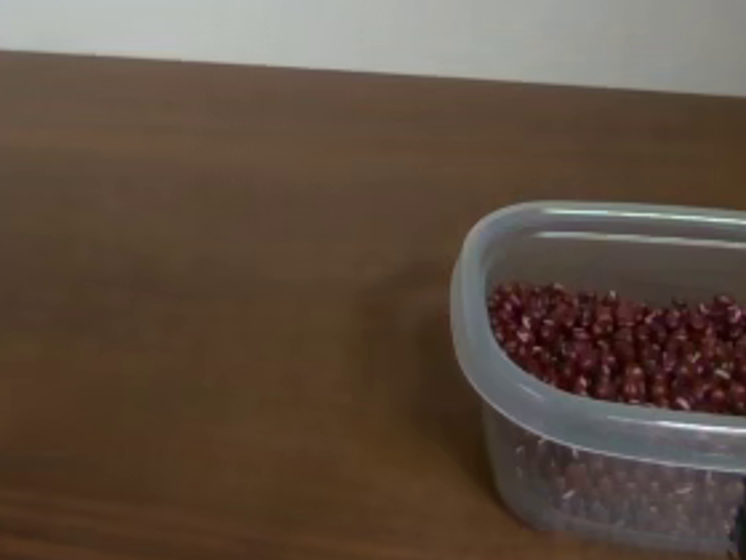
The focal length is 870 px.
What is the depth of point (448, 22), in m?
0.61
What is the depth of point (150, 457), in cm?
31.4
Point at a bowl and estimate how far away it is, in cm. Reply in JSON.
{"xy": [614, 473], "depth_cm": 25.7}
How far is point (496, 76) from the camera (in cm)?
62.5
